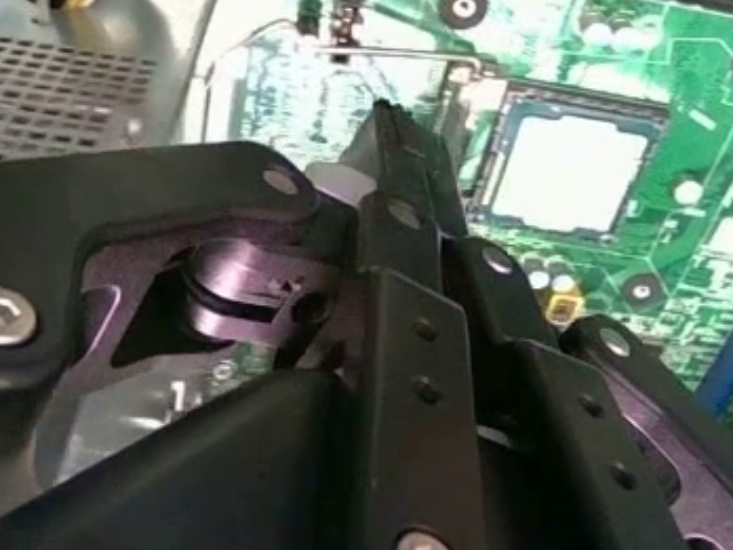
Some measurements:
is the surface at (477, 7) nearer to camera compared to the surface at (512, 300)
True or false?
false
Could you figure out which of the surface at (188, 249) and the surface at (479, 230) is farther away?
the surface at (479, 230)
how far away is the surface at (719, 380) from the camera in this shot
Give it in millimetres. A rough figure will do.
268 millimeters
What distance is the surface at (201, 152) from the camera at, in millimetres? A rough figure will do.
110 millimeters
